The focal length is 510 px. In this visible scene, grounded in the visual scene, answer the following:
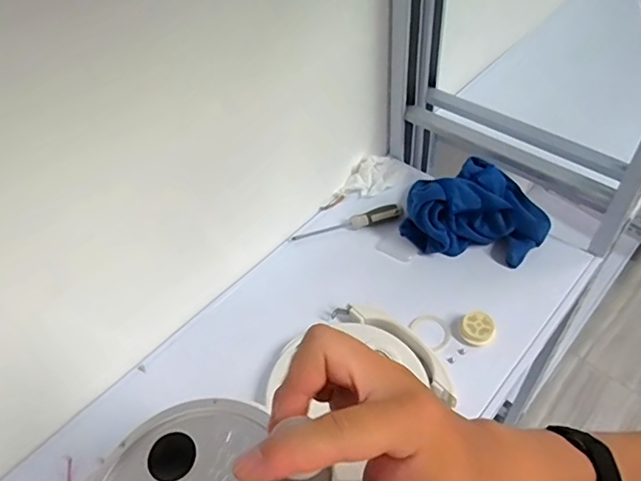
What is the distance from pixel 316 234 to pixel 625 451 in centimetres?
57.6

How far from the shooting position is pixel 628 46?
61.2cm

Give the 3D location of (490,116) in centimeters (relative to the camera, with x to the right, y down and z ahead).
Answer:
(29.1, -21.2, 86.4)

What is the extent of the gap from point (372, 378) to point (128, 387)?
1.830ft

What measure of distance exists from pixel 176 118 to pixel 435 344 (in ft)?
1.748

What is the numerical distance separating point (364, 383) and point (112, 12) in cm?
73.3

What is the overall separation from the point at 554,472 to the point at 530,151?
2.053 feet

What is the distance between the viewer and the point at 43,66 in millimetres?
759

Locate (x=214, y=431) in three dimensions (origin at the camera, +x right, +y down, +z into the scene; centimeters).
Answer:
(-9.3, 16.8, 44.6)

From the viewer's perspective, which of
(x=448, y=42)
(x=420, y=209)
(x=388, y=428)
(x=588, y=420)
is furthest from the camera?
(x=588, y=420)

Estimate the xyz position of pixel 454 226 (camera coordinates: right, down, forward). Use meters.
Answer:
(0.204, -0.022, 0.775)

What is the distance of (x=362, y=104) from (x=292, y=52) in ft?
0.483

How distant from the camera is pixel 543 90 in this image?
81.1 cm

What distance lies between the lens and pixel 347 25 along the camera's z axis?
2.523 ft

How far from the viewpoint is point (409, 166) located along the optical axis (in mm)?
952

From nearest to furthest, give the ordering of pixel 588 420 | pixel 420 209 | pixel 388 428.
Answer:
pixel 388 428 < pixel 420 209 < pixel 588 420

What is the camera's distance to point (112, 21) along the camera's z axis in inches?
29.81

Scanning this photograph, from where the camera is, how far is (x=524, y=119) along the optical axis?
2.877 ft

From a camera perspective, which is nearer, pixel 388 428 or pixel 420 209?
pixel 388 428

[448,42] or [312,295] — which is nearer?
[312,295]

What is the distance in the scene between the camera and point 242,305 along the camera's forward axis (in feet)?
2.616

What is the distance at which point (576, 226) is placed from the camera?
79.2 cm

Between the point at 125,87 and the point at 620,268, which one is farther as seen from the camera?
the point at 620,268
